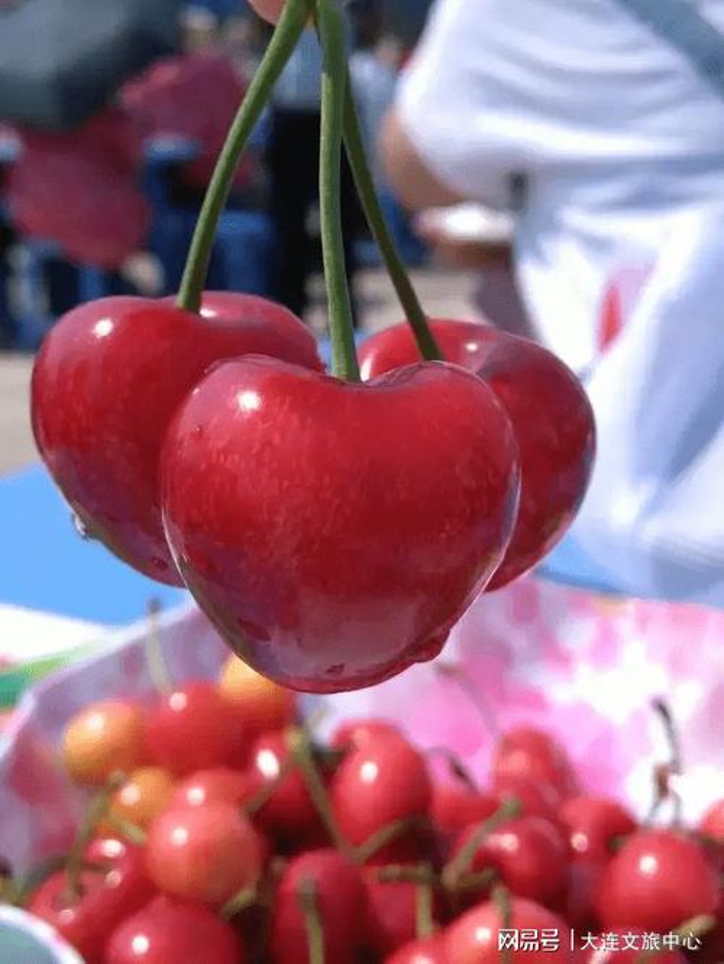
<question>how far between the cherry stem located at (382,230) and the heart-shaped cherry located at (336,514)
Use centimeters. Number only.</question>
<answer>2.3</answer>
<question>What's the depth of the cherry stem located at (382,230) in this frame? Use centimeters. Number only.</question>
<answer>16.7</answer>
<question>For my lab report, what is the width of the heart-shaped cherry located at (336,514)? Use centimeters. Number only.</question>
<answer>2.8</answer>
